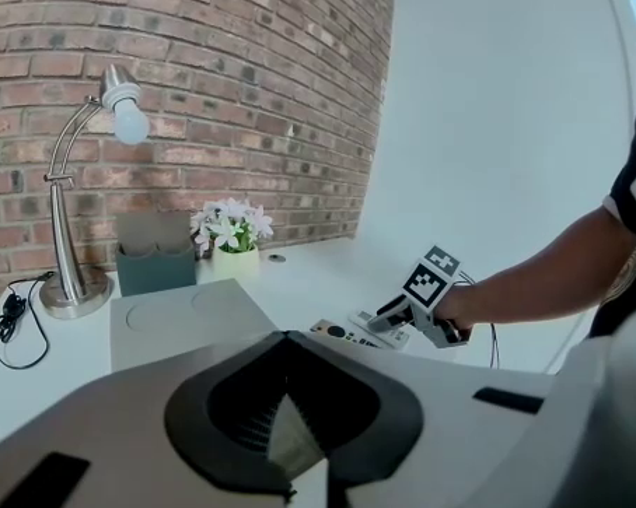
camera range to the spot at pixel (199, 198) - 47.4 cm
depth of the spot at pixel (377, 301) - 57.2 cm
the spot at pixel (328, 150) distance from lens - 74.1 cm
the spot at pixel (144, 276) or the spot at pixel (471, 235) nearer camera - The spot at pixel (144, 276)
